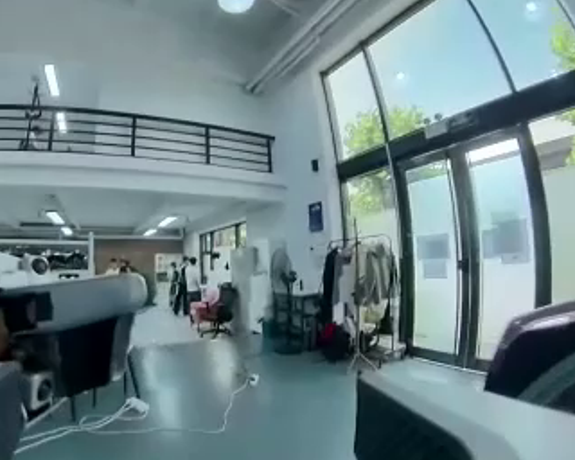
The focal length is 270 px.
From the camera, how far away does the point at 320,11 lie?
3.557m

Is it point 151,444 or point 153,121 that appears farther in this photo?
point 153,121

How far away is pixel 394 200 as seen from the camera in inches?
145.10

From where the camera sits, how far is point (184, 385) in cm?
232.0

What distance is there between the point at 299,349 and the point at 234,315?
2.004 metres

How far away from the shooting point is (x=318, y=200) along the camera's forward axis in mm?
4348

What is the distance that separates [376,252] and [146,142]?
3.731 metres

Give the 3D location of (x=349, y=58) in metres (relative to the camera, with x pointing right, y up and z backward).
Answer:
(1.141, 2.701, -4.179)

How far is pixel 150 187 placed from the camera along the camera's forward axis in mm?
3428

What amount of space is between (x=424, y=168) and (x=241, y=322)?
3.915 m

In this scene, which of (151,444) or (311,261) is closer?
(151,444)

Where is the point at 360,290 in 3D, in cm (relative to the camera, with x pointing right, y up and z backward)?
(83.3, -66.0, -314.9)

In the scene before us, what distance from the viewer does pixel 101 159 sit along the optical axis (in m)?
2.910

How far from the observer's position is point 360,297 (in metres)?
3.136

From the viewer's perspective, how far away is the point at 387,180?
3790mm

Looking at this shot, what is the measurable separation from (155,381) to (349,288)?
2.547 metres

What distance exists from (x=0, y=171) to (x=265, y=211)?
4542mm

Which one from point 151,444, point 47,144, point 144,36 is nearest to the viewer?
point 151,444

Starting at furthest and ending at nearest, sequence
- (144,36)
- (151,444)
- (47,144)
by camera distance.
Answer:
(144,36)
(47,144)
(151,444)

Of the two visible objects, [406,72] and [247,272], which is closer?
[406,72]

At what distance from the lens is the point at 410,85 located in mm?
3461

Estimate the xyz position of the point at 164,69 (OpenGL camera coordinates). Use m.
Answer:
(-2.062, 3.066, -4.262)

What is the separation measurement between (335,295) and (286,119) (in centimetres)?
321.6
